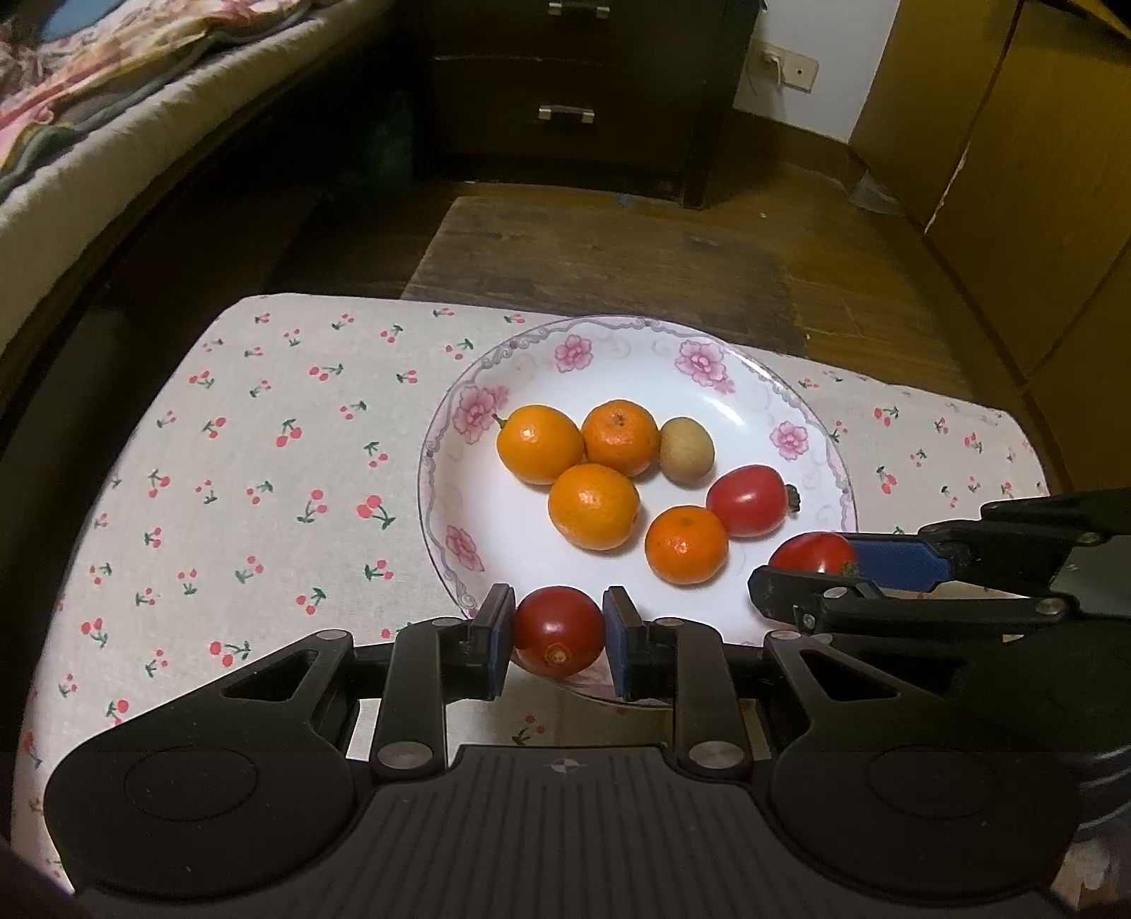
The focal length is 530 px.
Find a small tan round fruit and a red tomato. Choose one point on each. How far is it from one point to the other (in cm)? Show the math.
Small tan round fruit: at (685, 442), depth ≈ 22.4 cm
Red tomato: at (559, 626), depth ≈ 13.9 cm
Gap across the image ≈ 7.7 cm
Depth gap = 22.4 - 13.9 = 8.5 cm
Distance = sqrt(gap across the image^2 + depth gap^2) = sqrt(7.7^2 + 8.5^2) = 11.5 cm
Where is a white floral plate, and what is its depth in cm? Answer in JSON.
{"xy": [485, 524], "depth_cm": 21.2}
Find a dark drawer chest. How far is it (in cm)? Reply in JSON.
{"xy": [606, 94], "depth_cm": 71.0}
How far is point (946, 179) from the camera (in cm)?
69.7
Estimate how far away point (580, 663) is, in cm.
13.9
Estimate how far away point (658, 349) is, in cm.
25.8
